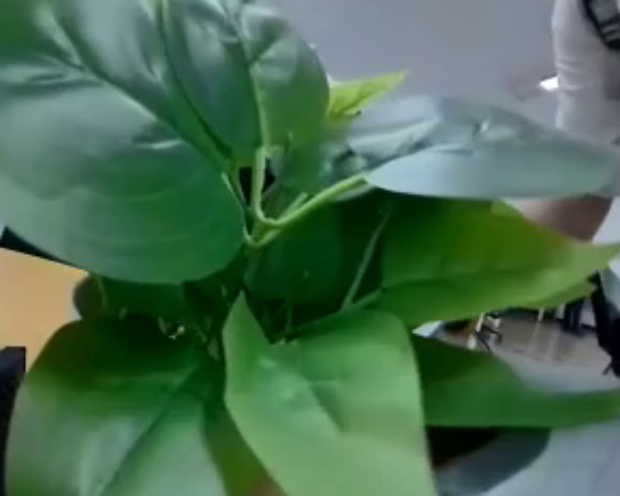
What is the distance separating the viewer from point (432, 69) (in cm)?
265.6

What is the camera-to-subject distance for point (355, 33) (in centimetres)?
248.9

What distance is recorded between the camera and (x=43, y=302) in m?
0.281

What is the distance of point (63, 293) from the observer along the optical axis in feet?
1.070

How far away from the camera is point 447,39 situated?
7.778 ft

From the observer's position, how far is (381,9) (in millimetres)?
2255

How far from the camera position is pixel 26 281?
1.013ft

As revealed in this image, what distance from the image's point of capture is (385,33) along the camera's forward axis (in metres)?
2.439
